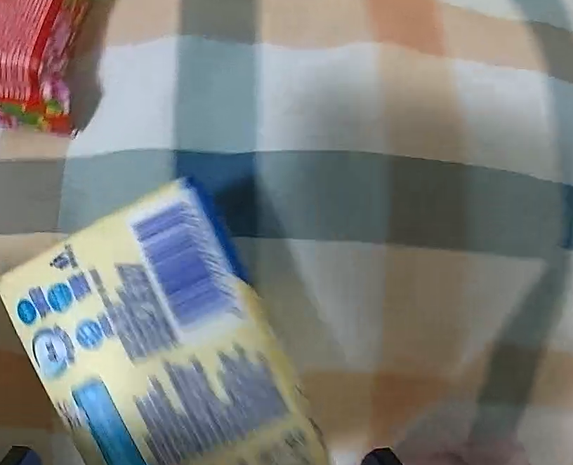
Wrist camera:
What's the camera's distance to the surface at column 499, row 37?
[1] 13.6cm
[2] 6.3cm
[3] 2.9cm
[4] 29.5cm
1
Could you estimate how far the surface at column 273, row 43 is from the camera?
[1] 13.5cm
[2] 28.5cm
1
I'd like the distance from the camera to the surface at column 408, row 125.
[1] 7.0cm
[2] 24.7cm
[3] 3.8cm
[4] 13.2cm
4
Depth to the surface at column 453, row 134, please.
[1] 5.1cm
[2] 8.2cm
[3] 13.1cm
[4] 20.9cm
3
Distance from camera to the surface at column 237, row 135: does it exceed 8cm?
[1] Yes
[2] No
1
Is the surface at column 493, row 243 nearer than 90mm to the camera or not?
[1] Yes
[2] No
2
